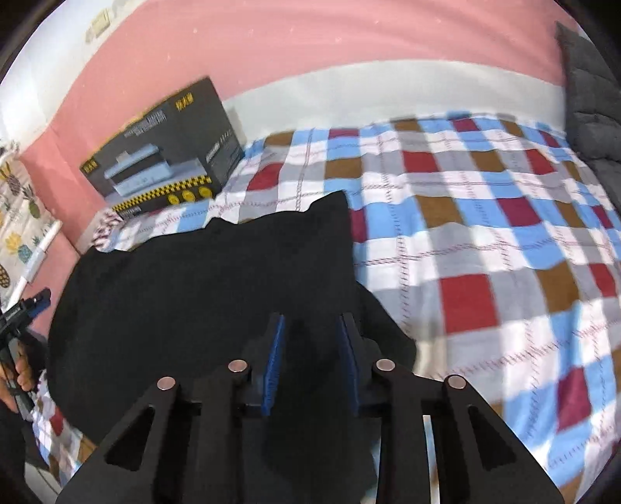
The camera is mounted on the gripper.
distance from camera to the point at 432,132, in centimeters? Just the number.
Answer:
43.3
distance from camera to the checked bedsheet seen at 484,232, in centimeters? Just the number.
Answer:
26.3
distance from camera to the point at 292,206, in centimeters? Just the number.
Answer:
38.7
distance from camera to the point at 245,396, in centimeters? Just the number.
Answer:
6.6
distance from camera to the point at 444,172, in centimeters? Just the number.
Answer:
36.2
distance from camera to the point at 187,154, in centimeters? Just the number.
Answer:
40.0
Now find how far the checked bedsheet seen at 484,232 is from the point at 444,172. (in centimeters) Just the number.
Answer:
15.7
